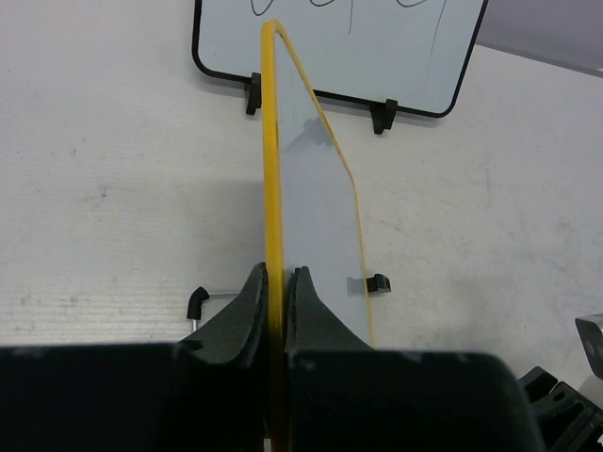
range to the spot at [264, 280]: 12 centimeters
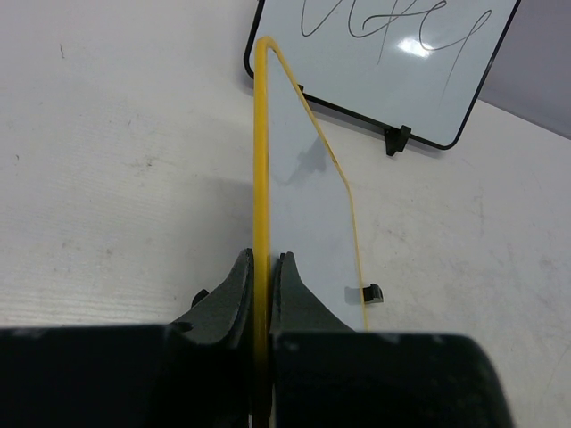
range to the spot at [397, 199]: 42 centimeters
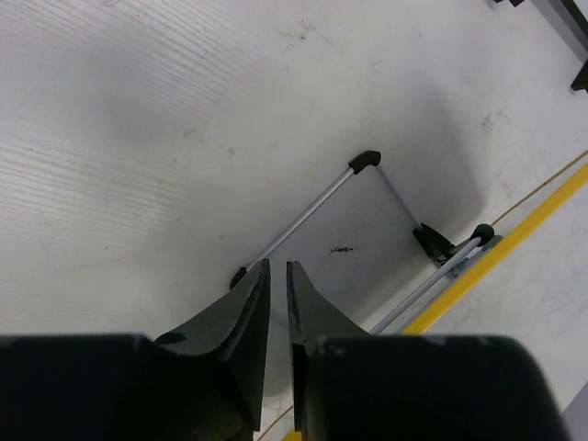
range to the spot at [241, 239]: 27 centimeters
